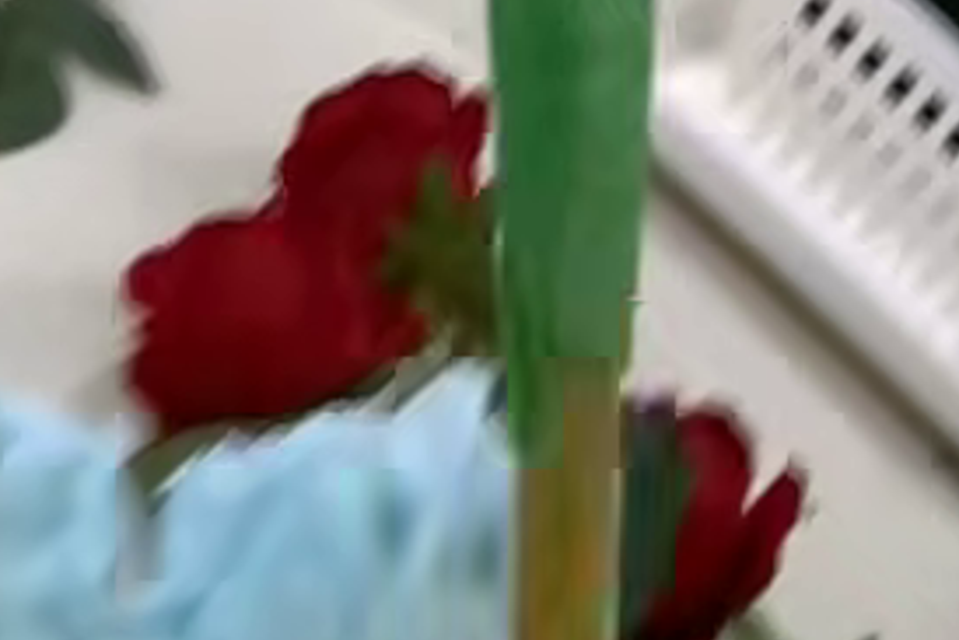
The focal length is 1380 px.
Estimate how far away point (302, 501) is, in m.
0.224
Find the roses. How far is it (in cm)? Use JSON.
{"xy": [302, 281], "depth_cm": 37.2}
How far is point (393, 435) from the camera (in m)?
0.244
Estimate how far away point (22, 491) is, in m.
0.221
